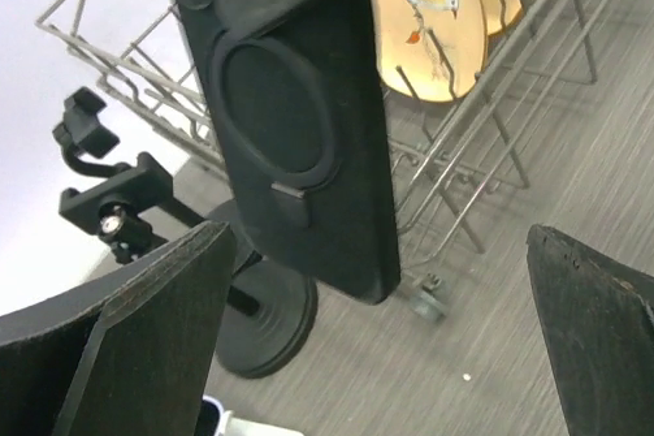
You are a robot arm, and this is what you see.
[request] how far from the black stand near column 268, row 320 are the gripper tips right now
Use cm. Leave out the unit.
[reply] 33.1
